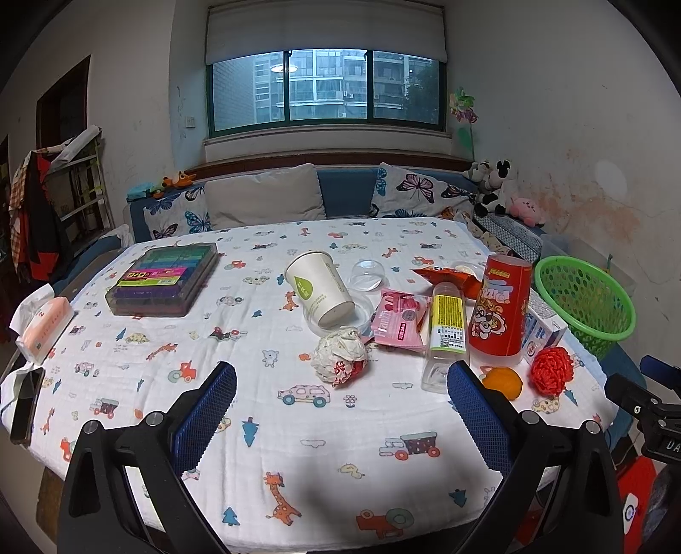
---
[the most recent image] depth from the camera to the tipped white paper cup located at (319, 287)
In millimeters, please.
317 mm

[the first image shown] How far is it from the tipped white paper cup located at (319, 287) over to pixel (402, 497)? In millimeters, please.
246 mm

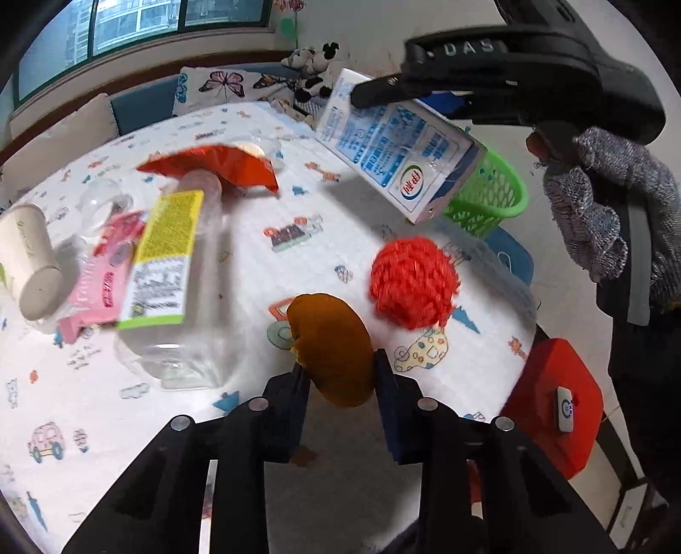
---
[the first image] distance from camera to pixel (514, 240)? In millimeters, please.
1085 mm

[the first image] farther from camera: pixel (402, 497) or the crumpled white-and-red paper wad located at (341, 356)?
the crumpled white-and-red paper wad located at (341, 356)

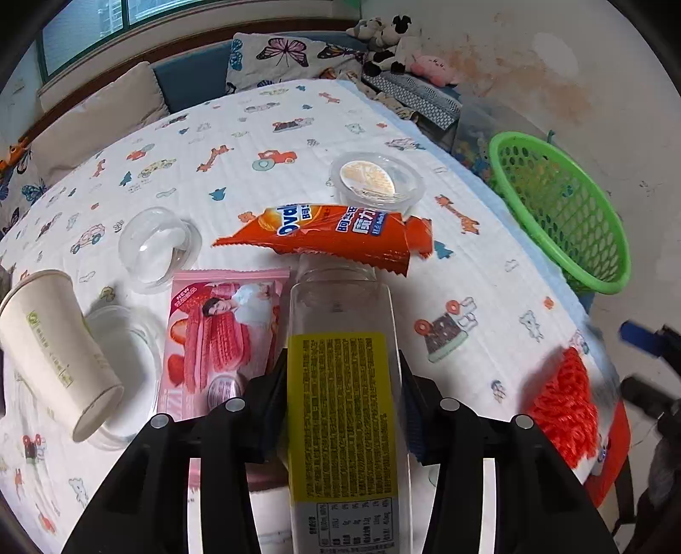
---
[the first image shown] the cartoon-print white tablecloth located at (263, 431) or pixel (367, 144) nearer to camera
the cartoon-print white tablecloth located at (263, 431)

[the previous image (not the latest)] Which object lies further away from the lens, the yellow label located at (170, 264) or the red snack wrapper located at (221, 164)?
the red snack wrapper

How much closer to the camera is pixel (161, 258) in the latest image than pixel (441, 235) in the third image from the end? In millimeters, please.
472 mm

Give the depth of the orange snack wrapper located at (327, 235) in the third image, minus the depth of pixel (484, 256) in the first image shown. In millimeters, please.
-414 mm

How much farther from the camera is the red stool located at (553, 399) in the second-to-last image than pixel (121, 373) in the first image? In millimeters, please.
91 mm

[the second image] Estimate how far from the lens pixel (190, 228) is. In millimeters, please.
122 mm

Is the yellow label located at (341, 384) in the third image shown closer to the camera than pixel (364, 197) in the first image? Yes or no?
yes

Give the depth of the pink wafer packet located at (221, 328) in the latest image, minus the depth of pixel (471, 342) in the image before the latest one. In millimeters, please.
-56 mm

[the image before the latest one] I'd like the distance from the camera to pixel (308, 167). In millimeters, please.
284 mm

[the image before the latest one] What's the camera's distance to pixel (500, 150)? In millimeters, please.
749 mm

